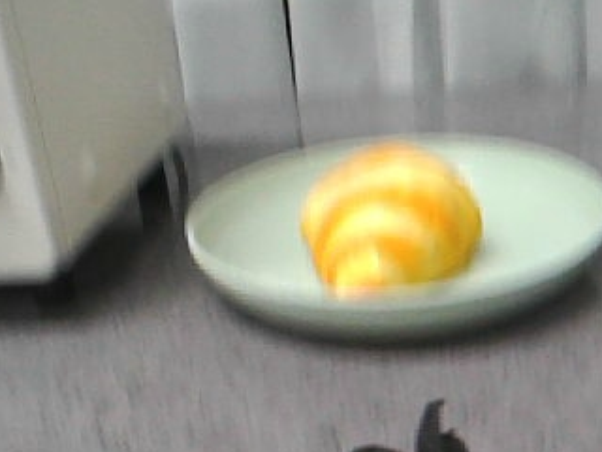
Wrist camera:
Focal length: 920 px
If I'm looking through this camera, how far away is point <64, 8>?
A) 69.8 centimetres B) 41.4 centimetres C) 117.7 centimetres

B

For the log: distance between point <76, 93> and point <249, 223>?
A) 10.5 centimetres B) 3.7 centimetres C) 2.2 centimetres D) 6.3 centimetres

A

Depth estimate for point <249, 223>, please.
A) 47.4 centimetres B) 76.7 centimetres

A

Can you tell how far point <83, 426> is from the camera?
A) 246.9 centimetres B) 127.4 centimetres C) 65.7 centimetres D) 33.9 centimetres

D

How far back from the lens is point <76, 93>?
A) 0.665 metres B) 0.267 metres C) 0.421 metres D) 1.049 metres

C

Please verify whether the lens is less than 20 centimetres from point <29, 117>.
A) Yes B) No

B

